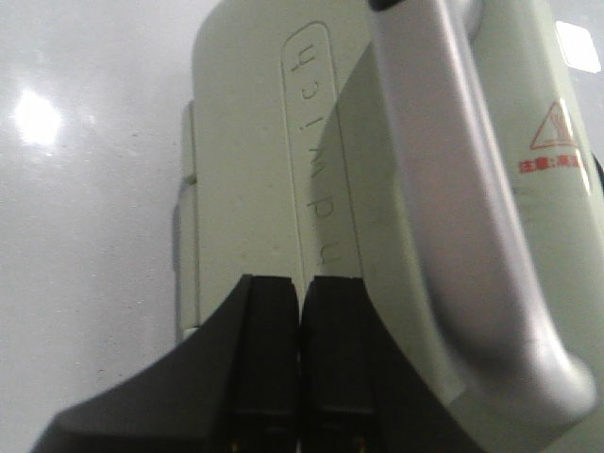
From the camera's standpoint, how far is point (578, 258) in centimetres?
11.5

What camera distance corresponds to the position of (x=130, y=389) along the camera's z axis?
7.0cm

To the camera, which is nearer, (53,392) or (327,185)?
(327,185)

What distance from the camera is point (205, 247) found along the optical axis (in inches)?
8.74

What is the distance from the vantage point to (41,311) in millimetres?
274

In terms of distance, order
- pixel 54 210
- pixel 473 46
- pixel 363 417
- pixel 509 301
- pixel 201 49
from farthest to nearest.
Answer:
pixel 54 210
pixel 201 49
pixel 473 46
pixel 509 301
pixel 363 417

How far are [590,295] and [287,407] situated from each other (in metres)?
0.083

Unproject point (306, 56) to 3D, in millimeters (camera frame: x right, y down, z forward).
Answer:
(1, -59, 183)

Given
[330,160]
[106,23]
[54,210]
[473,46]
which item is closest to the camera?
[473,46]

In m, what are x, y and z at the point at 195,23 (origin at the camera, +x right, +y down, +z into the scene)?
(-0.087, -0.148, 0.378)

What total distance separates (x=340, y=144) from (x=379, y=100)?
21 mm

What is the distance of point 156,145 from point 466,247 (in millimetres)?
278

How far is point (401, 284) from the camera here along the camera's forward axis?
5.44 inches

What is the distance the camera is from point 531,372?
0.293 feet

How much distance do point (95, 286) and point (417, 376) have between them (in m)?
0.259

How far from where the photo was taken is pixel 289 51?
0.624 ft

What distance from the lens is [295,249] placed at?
0.174 metres

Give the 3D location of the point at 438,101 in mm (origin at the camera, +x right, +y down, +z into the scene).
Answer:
(31, -24, 106)

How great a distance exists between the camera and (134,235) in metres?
0.308

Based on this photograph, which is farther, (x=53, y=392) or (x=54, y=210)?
(x=54, y=210)

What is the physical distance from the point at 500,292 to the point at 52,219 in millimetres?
278

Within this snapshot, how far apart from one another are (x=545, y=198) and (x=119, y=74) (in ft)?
1.003

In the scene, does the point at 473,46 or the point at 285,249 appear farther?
the point at 285,249
